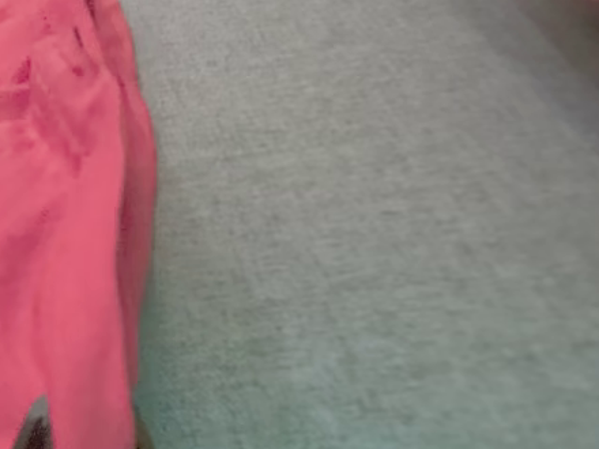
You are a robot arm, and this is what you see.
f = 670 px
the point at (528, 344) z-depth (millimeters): 125
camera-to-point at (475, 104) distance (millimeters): 175
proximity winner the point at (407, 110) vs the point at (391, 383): point at (391, 383)
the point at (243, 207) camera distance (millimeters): 145
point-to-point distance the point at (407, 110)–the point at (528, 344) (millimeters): 66
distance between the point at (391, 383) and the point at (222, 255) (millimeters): 40
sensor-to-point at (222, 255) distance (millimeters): 134
